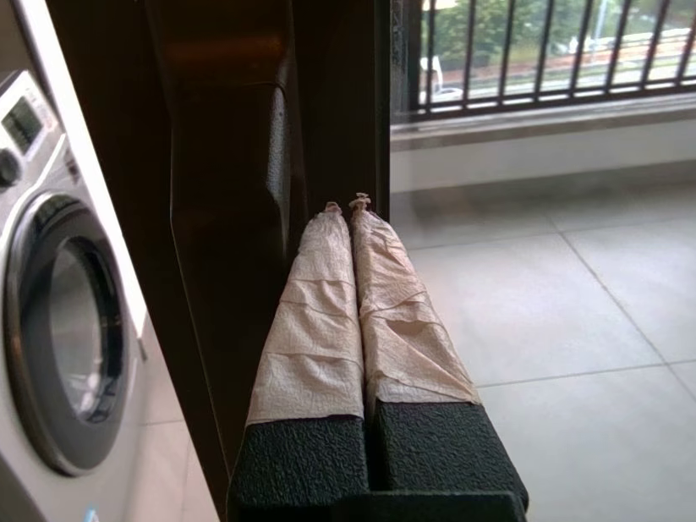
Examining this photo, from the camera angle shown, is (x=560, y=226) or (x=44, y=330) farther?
(x=560, y=226)

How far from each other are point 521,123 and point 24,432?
5.565 ft

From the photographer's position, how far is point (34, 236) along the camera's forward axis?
766mm

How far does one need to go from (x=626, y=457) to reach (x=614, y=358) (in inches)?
10.82

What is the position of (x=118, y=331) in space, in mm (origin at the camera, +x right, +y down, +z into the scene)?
(-459, 141, 1067)

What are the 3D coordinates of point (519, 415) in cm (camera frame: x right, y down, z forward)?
(39.1, 35.5, 130.4)

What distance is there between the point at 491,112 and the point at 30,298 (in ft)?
5.206

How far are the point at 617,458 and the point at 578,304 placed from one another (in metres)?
0.462

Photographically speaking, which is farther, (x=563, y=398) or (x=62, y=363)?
(x=563, y=398)

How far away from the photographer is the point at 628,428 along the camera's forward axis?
1278 mm

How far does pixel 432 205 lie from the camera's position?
6.222 ft

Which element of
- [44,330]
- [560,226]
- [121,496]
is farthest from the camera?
[560,226]

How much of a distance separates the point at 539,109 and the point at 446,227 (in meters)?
0.532

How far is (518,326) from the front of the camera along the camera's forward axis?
1.513 m

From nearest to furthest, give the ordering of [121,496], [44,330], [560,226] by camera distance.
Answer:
[44,330]
[121,496]
[560,226]

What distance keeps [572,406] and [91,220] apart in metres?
1.122

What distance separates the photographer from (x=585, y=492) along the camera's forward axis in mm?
1167

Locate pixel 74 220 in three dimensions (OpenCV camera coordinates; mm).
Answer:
(-468, -70, 905)

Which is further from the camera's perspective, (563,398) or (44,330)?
(563,398)

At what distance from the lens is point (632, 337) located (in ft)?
4.847

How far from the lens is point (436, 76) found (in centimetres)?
181.7

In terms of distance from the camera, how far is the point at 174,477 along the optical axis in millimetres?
1199

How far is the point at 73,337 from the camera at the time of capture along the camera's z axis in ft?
3.018
